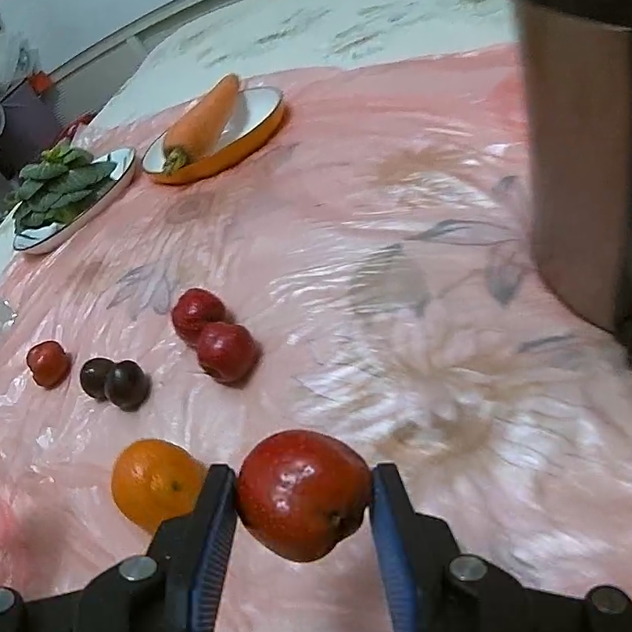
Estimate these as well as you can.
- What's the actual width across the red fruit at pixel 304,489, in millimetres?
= 31
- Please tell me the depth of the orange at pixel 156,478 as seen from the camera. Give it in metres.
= 0.206
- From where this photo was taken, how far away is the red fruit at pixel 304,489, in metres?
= 0.104
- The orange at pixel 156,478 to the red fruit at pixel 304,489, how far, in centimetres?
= 12.4
